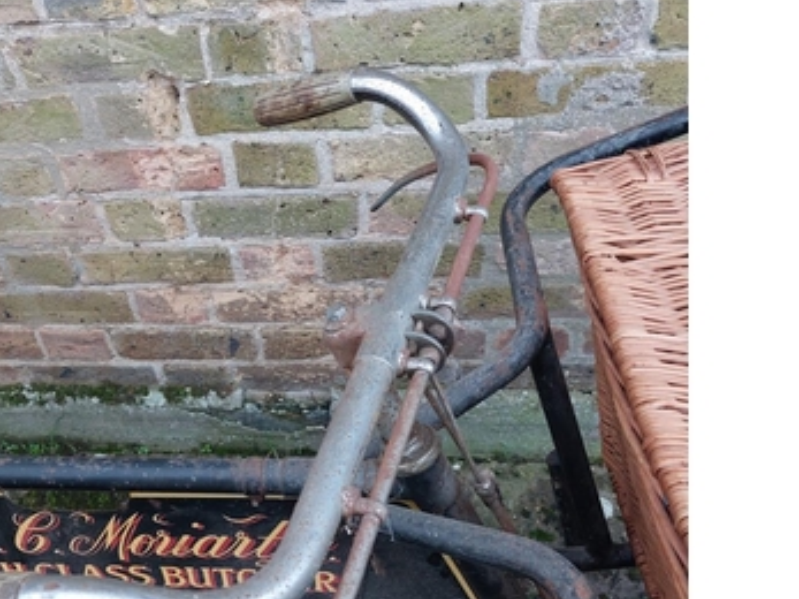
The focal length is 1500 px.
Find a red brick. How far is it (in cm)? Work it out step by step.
Location: (146, 169)
Edges: (63, 171), (219, 167)
Span in pixels = √((219 - 63)² + (171 - 167)²) = 156 px
Physical span ≈ 19.7 cm
Depth = focal length · physical span / span in pixels = 1500 · 19.7 / 156 = 189.4 cm
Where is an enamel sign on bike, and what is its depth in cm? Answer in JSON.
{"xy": [141, 551], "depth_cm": 150.0}
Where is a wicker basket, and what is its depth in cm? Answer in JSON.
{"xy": [641, 358], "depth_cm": 124.5}
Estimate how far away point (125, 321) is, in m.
2.14
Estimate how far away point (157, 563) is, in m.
1.51
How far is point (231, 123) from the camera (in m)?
1.81
